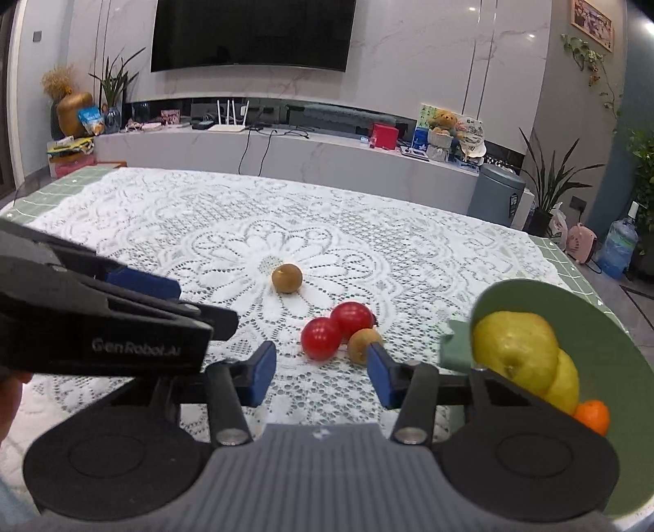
**For a two-finger grasp, how wide is the smaller brown fruit @ <287, 276>?**
1 in

**Need to know the nearer one: the smaller brown fruit @ <287, 276> or the red tomato @ <321, 335>.
[A] the red tomato
[B] the smaller brown fruit**
A

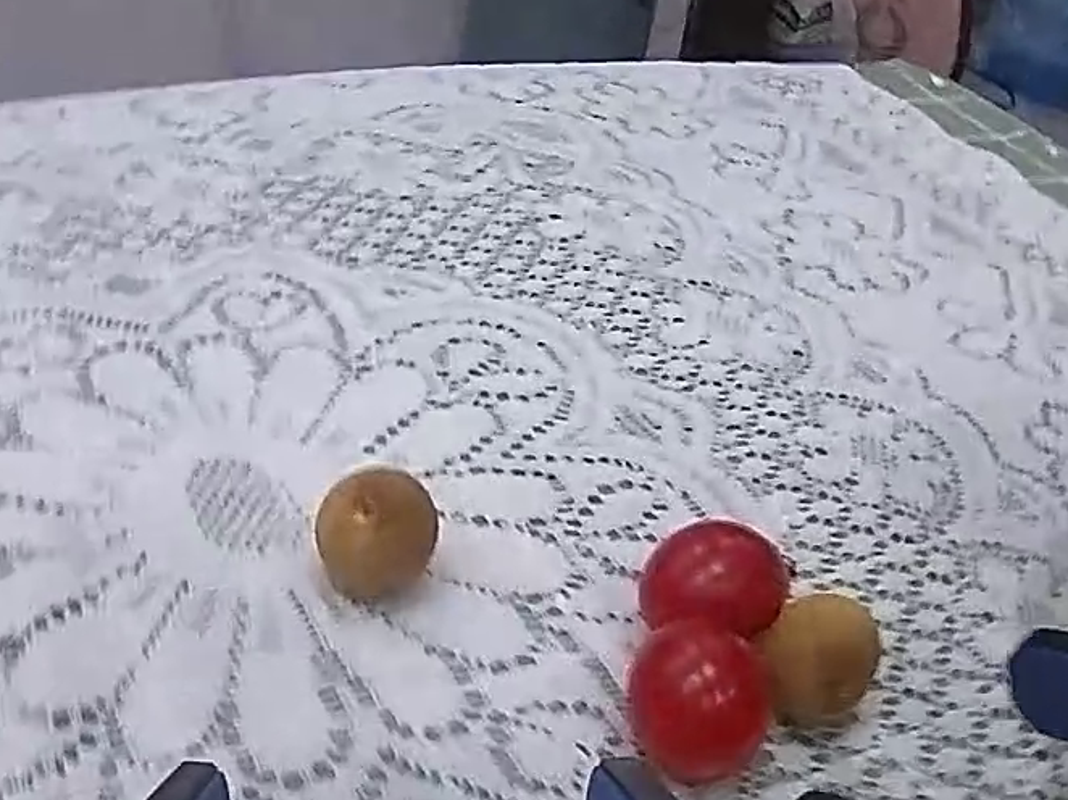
**For a two-finger grasp, how wide is the brown fruit @ <378, 520>?**
1 in

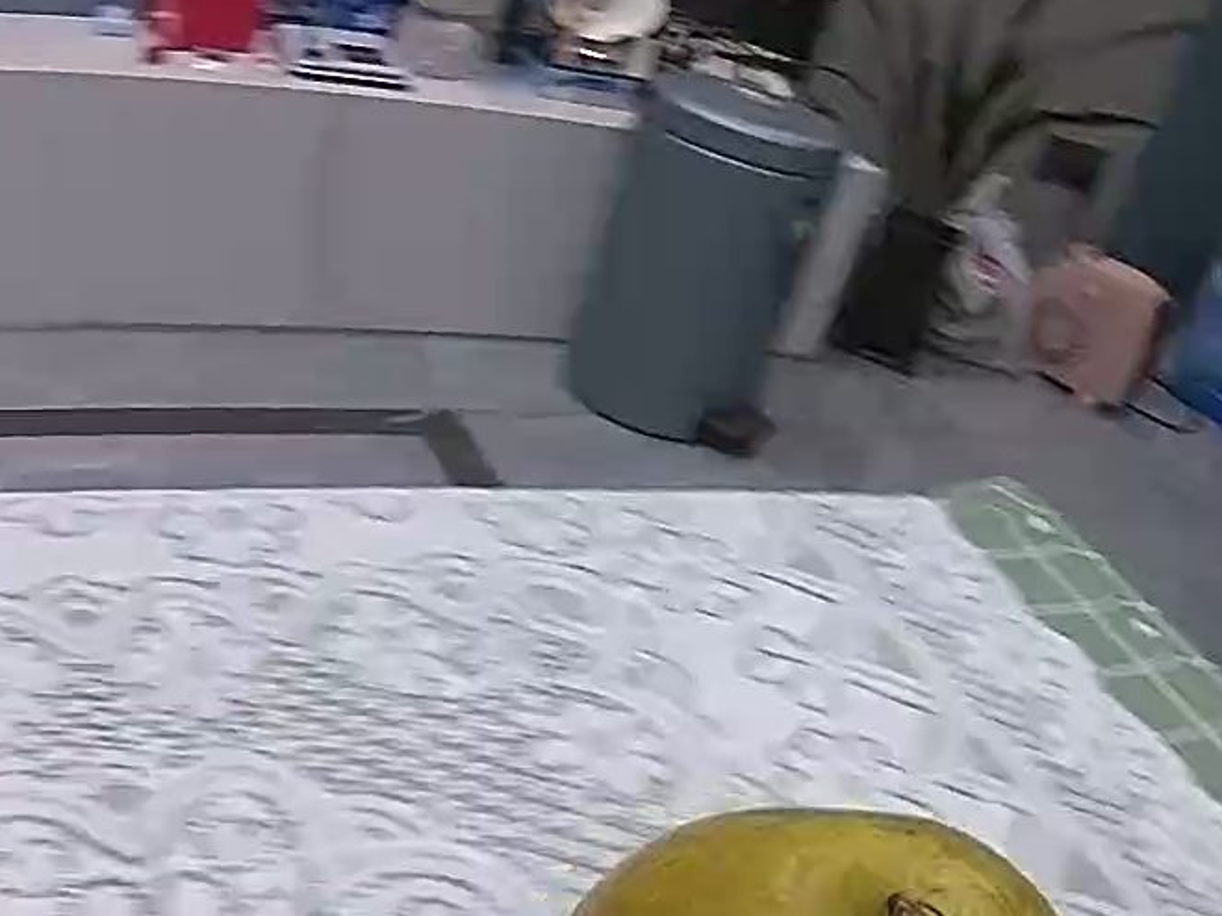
**For a two-finger grasp, how wide is the grey bin?
[A] 17 in
[B] 5 in
[C] 32 in
[D] 9 in**
D

